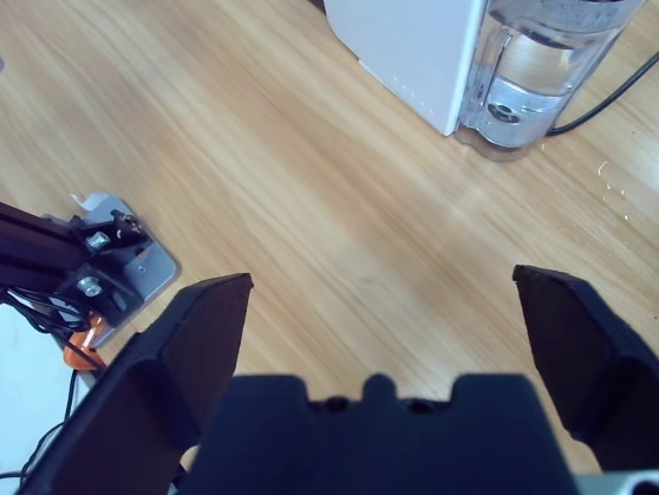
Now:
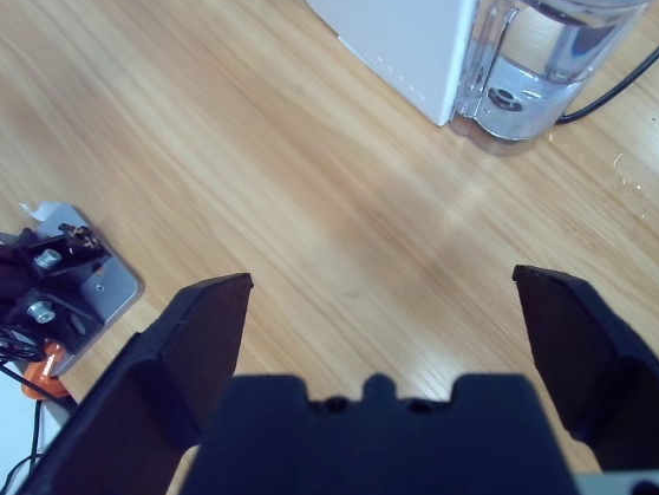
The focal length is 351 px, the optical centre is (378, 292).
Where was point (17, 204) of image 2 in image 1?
[67, 195]
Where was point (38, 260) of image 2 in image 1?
[90, 240]
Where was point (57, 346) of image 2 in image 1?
[99, 320]
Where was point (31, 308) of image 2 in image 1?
[81, 282]
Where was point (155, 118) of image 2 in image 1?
[197, 125]
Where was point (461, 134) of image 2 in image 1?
[464, 143]
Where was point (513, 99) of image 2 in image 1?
[511, 113]
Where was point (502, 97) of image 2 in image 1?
[501, 111]
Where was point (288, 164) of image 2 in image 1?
[313, 167]
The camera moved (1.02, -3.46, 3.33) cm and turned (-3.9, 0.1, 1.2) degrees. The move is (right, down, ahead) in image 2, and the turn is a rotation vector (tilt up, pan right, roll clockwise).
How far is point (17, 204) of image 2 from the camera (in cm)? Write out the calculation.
In image 1: (67, 195)
Lens distortion: too large to triangulate
Depth by eye ≈ 31.2 cm
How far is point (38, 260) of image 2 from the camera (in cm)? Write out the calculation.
In image 1: (90, 240)
Lens distortion: too large to triangulate
Depth by eye ≈ 26.3 cm
